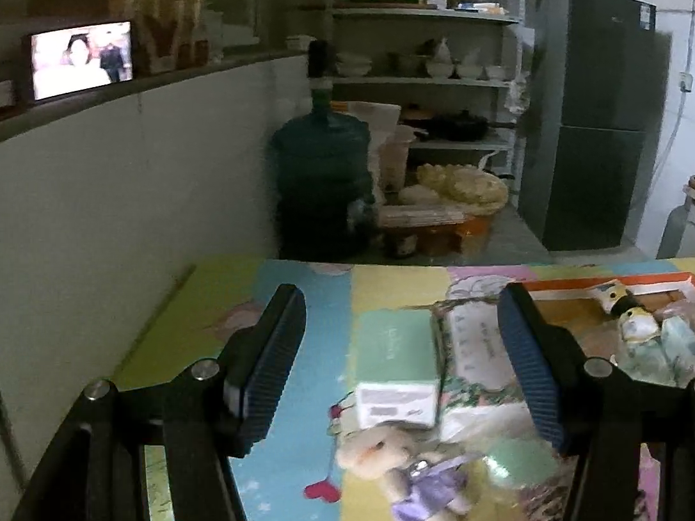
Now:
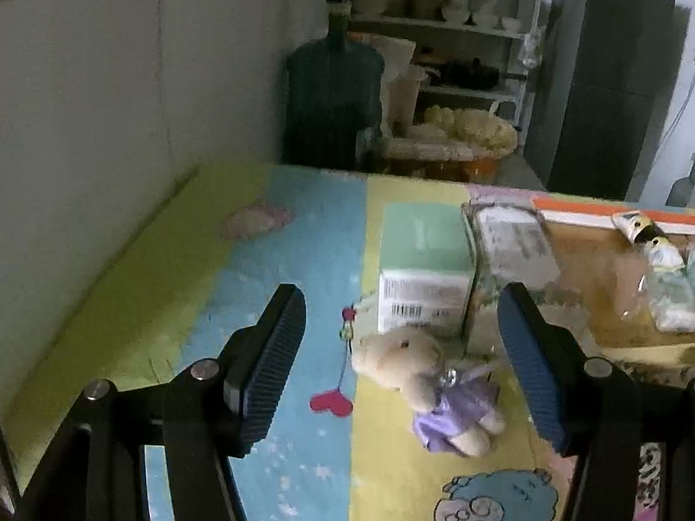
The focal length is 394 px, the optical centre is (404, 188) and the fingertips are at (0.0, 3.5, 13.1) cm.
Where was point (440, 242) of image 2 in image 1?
[409, 350]
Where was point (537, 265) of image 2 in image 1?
[501, 363]
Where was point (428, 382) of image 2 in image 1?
[401, 475]
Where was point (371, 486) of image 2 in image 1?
out of view
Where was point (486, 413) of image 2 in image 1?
[454, 499]
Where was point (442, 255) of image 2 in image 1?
[411, 363]
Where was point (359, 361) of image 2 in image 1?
[343, 459]
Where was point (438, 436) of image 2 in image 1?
[410, 520]
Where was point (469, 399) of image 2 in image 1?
[437, 488]
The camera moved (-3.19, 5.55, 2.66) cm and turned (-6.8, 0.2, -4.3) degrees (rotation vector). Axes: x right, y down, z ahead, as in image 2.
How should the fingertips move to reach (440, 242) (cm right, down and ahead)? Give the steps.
Same point in image 1: (409, 350)
Lens distortion: too large to triangulate
Depth by eye ≈ 28.5 cm
Right of the camera = (x - centre x) × depth / focal length = (440 - 404) × 28.5 / 394 = 2.6 cm
Down from the camera = (y - centre y) × depth / focal length = (242 - 188) × 28.5 / 394 = 3.9 cm
From the fingertips = (right, down, depth) - fingertips = (2.6, 3.9, 28.5) - (0.0, 3.5, 13.1) = (2.6, 0.4, 15.4) cm
Between the fingers? no
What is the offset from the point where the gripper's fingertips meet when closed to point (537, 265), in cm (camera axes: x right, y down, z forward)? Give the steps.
Same point in image 1: (501, 363)
Lens distortion: large, but it has little effect on this depth
Corrected for the turn = (501, 363) rotated by (6.8, -0.2, 4.3) degrees = (484, 316)
Shift in x = 484 - 537 = -53 px
Pixels from centre = 484 - 404 = 80 px
Depth = (focal length × move right - pixels from centre × move ahead) / shift = (394 × (-3.19) - 80 × 2.66) / (-53) = (-1256.86 - 212.8) / (-53) = -1469.66 / (-53) = 27.7 cm
Right of the camera ≈ 9.8 cm
Down from the camera ≈ 5.7 cm
From the fingertips = (right, down, depth) - fingertips = (9.8, 5.7, 27.7) - (0.0, 3.5, 13.1) = (9.8, 2.2, 14.6) cm
Between the fingers? no
